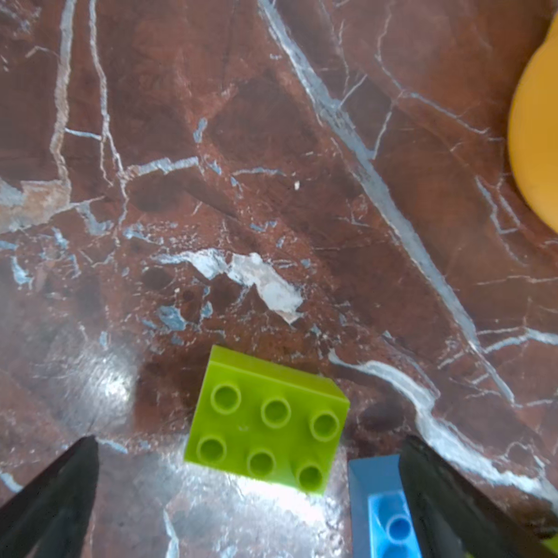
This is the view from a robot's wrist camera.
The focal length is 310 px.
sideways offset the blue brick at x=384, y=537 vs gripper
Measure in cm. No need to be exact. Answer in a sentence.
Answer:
The sideways correction needed to align the end effector with the blue brick at x=384, y=537 is 5 cm to the right.
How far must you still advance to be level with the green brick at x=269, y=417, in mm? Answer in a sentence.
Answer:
Counting only the direction the gripper points, the green brick at x=269, y=417 is ahead of the jaw tips by 9 mm.
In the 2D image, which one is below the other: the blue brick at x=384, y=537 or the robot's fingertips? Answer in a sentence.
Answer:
In the 2D image, the blue brick at x=384, y=537 is below the robot's fingertips.
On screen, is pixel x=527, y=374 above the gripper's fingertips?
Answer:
Yes.
